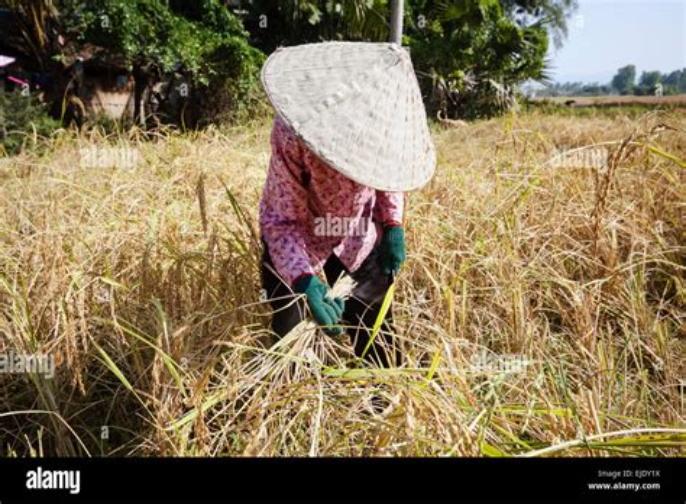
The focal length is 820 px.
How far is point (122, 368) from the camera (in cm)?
227.6
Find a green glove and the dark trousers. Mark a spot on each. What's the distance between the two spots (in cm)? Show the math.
Green glove: at (322, 303), depth ≈ 190.8 cm
Dark trousers: at (352, 310), depth ≈ 222.3 cm
Gap in the image plane ≈ 8.4 cm
Depth gap = 222.3 - 190.8 = 31.5 cm
Straight-line distance = √(gap in the image plane² + depth gap²) = √(8.4² + 31.5²) = 32.6 cm
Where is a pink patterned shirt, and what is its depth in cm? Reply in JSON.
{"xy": [317, 210], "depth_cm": 207.2}
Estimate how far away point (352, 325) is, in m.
2.27
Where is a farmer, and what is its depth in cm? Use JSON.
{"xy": [340, 184], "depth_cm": 202.7}
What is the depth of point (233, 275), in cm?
248.0
